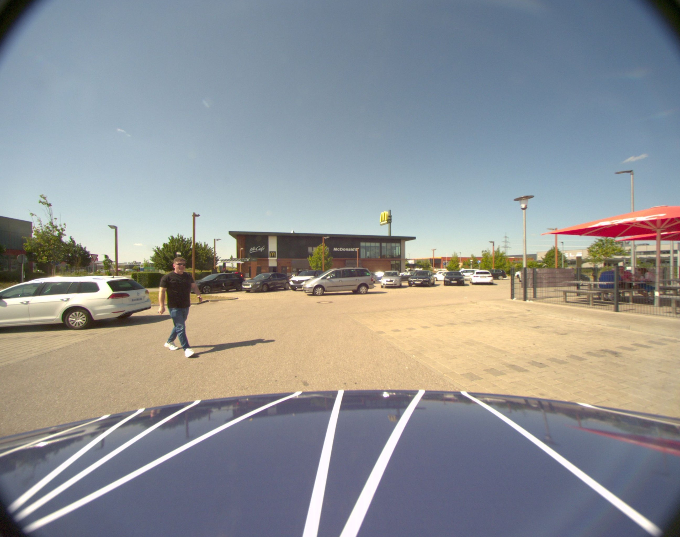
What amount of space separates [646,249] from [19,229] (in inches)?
6276

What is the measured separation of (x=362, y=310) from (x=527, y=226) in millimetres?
7127

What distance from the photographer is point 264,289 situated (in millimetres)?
17432

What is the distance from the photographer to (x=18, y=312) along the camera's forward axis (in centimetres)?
641

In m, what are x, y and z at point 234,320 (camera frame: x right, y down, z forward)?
(-3.60, 1.65, 8.06)

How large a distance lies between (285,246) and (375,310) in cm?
4403

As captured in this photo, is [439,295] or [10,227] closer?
[439,295]

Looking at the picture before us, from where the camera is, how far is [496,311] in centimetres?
809

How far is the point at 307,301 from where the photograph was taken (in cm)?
1265

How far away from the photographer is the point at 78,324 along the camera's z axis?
6618mm

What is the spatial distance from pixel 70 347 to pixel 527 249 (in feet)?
47.0

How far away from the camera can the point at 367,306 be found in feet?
33.4

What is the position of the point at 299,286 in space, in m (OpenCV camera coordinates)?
(-3.10, 1.17, 17.91)

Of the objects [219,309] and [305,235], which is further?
[305,235]

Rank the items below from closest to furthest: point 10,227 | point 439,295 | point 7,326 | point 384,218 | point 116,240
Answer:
point 7,326
point 439,295
point 116,240
point 10,227
point 384,218

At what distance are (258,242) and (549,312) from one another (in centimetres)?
4859

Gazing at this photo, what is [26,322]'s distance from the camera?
646cm

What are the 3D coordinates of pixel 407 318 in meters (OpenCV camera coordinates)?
(2.11, 1.50, 7.58)

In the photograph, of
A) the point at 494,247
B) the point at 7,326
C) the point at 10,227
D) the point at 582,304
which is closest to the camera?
the point at 7,326

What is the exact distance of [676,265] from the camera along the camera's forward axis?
40.1 ft

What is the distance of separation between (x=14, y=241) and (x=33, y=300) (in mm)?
68685

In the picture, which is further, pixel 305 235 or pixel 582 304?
pixel 305 235

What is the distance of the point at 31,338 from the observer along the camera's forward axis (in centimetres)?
646
